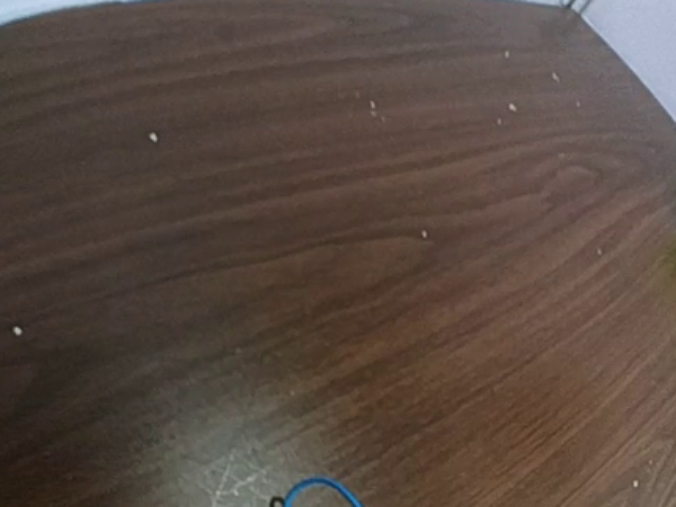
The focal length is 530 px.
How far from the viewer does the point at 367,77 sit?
352 mm

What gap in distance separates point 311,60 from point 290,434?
0.24 m

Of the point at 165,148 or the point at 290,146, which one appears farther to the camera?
the point at 290,146

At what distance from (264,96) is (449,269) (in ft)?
0.48

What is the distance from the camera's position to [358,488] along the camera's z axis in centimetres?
20.2

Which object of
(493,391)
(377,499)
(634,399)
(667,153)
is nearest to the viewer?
(377,499)

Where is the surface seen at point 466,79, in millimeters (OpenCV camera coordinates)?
(102, -140, 400)

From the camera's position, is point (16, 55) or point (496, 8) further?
point (496, 8)

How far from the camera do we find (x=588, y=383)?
0.910ft

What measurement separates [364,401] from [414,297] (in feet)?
0.21

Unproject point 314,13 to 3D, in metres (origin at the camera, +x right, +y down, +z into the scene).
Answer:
(-0.017, -0.184, 0.378)

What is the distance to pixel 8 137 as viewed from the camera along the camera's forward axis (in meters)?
0.23

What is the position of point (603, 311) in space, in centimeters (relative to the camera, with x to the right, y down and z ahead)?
(17.3, 3.4, 31.4)

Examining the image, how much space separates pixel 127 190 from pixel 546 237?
0.26 metres

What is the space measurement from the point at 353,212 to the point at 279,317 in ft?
0.25

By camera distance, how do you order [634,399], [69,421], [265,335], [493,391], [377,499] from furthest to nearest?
[634,399]
[493,391]
[265,335]
[377,499]
[69,421]

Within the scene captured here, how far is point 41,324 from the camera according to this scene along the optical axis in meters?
0.19

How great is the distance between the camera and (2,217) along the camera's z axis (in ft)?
0.69

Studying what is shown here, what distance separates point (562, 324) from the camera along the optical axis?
0.962 ft

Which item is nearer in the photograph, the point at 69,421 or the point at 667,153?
the point at 69,421

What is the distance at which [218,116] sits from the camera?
285mm

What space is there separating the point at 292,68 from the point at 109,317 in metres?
0.20

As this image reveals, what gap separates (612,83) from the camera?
0.53 meters
